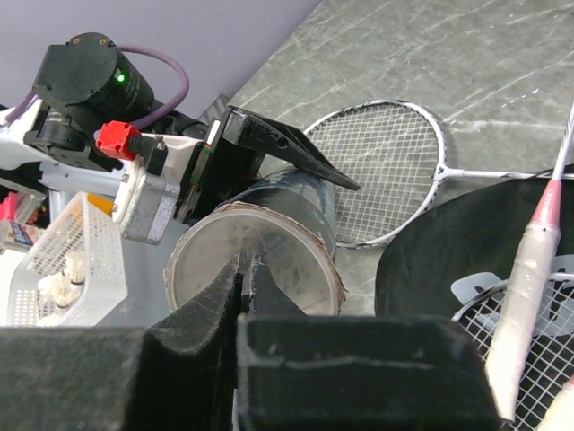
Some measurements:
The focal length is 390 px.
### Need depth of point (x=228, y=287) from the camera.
Roughly 10.3 centimeters from the viewpoint.

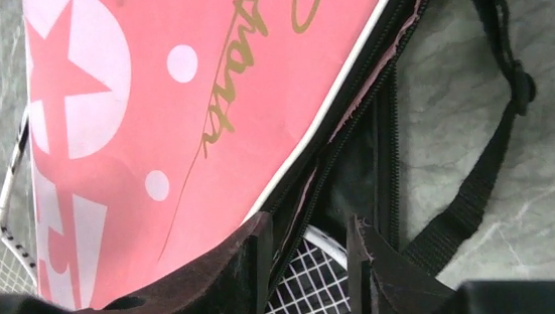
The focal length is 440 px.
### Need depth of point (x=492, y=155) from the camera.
Roughly 17.7 centimeters from the viewpoint.

